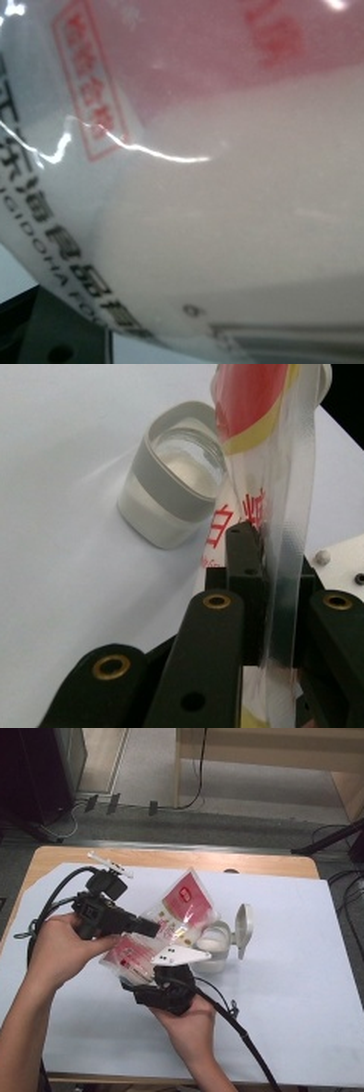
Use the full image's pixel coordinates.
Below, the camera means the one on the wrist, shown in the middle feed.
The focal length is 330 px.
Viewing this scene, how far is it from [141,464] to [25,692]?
174 millimetres

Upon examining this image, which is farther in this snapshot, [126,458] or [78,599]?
[126,458]

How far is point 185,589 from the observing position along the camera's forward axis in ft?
0.98

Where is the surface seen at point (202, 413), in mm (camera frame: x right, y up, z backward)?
(16, 102, -252)

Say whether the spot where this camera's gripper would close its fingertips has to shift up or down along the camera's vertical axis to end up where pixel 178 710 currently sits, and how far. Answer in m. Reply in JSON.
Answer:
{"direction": "down", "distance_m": 0.018}

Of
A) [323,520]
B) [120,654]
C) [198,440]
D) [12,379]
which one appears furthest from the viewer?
[323,520]

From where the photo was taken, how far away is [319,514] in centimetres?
39.0

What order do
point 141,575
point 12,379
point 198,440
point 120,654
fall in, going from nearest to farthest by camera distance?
point 120,654 < point 198,440 < point 141,575 < point 12,379

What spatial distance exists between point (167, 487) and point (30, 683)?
0.16m

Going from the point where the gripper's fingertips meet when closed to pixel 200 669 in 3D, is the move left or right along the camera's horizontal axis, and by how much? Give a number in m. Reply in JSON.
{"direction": "left", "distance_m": 0.021}

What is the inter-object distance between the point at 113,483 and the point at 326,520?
257mm

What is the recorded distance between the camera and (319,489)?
0.41 m

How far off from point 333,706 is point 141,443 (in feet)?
0.65

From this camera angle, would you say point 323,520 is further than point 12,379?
Yes

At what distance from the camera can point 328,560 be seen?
0.12m

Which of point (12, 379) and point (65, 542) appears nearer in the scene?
point (65, 542)

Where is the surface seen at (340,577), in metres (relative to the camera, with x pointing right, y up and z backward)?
(0.059, -0.011, -0.115)

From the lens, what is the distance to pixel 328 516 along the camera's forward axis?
394 millimetres

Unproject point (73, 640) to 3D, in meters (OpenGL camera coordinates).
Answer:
(-0.080, -0.071, -0.256)

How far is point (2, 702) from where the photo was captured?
229 mm

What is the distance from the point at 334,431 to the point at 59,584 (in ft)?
1.37

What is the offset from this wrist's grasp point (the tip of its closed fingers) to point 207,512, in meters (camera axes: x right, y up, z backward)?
(-0.006, 0.031, -0.127)

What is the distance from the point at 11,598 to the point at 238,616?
0.23 m

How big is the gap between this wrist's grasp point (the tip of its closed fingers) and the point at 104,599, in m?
0.19

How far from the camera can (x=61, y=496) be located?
0.960 ft

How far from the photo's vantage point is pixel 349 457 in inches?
17.72

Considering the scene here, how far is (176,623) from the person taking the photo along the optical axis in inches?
11.24
